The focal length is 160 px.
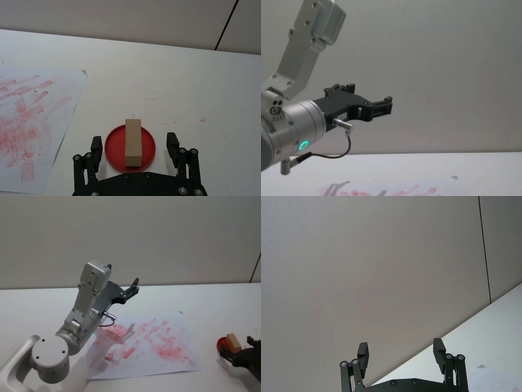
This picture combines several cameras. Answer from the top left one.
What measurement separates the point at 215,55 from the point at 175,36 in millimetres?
101

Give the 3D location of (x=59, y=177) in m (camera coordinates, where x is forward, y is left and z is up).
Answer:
(0.183, 0.081, -0.090)

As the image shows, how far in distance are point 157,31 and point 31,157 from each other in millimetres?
345

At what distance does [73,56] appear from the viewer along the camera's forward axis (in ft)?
1.147

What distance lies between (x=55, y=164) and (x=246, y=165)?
23.5 centimetres

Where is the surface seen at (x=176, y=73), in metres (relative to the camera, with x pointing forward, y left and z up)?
(0.320, -0.092, 0.049)

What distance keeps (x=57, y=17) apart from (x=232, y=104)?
0.425 m

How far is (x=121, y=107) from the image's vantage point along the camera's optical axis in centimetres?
25.9

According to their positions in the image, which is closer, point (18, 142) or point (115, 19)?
point (18, 142)

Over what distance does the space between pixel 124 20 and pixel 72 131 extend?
275mm

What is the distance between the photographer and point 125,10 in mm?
349

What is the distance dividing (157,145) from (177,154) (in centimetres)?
6.4

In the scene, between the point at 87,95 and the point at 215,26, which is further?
the point at 215,26

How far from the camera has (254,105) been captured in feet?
0.890

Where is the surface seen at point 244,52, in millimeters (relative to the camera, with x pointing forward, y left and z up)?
(375, -269, 109)

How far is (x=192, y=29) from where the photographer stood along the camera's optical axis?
13.99 inches

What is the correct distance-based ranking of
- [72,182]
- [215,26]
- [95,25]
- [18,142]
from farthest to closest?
[95,25] > [215,26] > [18,142] > [72,182]

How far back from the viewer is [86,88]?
0.286 meters

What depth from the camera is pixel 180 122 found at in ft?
0.794

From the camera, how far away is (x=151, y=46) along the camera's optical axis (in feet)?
1.228

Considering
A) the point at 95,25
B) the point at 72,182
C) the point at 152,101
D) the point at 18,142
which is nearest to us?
the point at 72,182

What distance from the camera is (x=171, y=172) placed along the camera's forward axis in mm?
190

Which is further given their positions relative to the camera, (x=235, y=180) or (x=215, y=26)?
(x=215, y=26)
